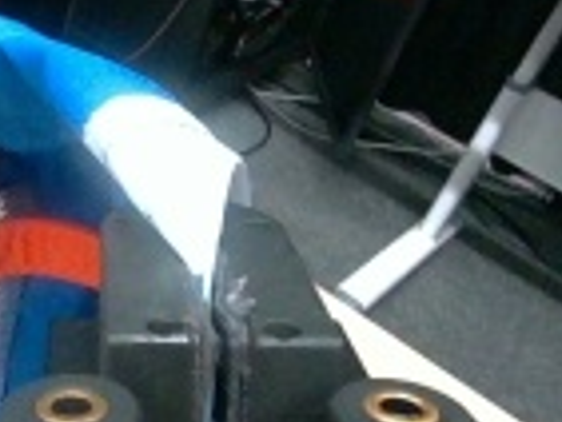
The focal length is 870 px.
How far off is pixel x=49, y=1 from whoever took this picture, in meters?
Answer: about 1.619 meters
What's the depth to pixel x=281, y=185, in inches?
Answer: about 76.4 inches
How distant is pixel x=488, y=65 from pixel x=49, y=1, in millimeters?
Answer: about 1054 millimeters
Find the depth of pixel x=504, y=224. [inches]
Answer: about 84.3 inches
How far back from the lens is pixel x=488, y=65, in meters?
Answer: about 2.157 meters
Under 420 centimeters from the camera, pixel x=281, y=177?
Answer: yes
